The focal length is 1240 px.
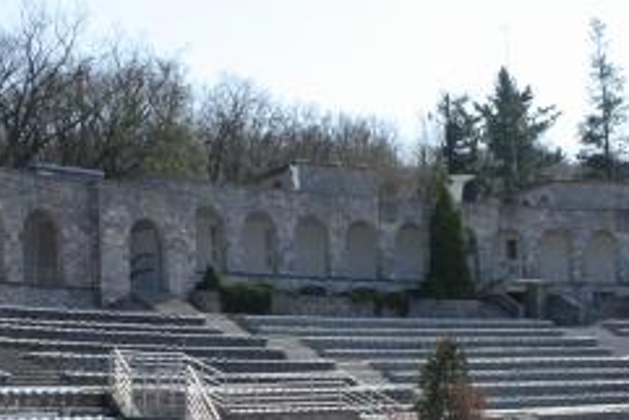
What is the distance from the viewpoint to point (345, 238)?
176ft

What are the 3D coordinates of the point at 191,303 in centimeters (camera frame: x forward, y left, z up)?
(4480, 446, -342)

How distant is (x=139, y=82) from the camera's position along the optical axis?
213 feet

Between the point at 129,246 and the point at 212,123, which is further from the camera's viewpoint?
the point at 212,123

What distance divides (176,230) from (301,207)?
7.65 meters

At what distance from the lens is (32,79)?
62077 millimetres

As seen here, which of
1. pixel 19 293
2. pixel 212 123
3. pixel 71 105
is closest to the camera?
pixel 19 293

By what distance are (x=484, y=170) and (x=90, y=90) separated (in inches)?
1062

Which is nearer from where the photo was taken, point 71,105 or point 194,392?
point 194,392

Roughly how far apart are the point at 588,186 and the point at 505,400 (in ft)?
94.4

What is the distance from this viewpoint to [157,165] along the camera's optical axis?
6405cm

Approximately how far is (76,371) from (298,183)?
27673 millimetres

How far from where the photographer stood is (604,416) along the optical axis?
36.5 m

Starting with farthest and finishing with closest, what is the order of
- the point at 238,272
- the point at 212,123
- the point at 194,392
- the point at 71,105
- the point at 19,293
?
the point at 212,123 > the point at 71,105 > the point at 238,272 > the point at 19,293 > the point at 194,392

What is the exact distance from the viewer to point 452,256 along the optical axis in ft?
174

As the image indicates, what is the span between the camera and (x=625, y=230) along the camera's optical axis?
5969 centimetres

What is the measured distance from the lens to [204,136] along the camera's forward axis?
72.8 m

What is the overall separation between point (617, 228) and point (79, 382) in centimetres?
3696

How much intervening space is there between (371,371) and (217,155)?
36.3 metres

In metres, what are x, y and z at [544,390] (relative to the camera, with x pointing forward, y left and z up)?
(39.24, -7.34, -5.75)

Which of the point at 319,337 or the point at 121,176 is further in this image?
the point at 121,176

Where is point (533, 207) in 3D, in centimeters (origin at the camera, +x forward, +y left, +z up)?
(5880, -1034, 9)

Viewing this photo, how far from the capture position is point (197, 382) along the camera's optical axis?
91.1ft
